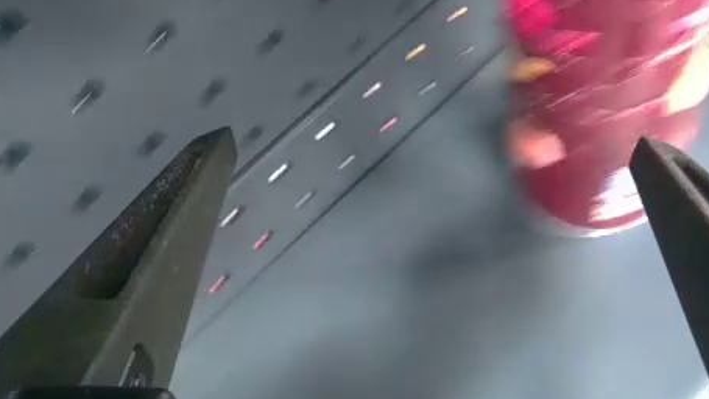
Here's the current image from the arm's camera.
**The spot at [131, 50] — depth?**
About 13.8cm.

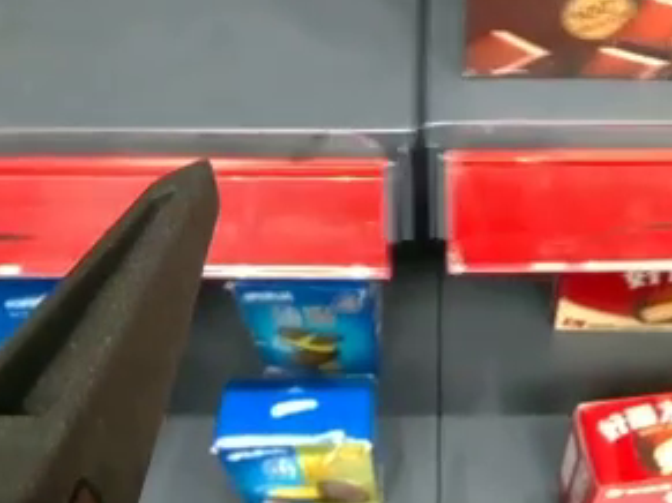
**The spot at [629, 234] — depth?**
About 23.0cm.

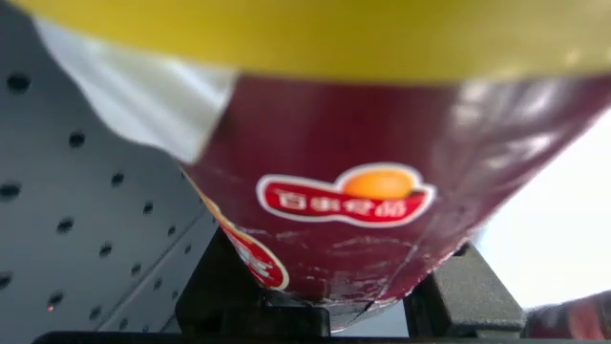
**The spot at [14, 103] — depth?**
About 8.6cm.

